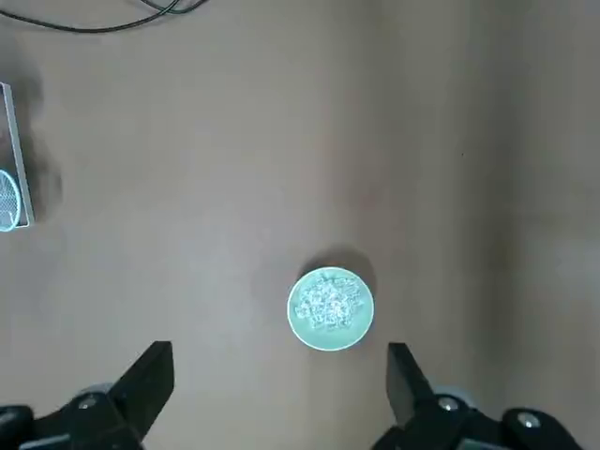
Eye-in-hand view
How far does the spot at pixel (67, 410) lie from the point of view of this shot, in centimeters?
Roughly 9.4 cm from the viewpoint.
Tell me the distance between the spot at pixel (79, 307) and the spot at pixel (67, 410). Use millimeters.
Around 619 mm.
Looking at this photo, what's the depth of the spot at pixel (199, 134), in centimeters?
The spot at pixel (199, 134) sits about 59.2 cm away.
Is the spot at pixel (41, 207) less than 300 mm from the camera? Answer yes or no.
No.
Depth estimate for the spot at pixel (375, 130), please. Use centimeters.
Its depth is about 59.1 cm.
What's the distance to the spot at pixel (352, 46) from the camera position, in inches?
The camera is 22.8 in from the spot at pixel (352, 46).
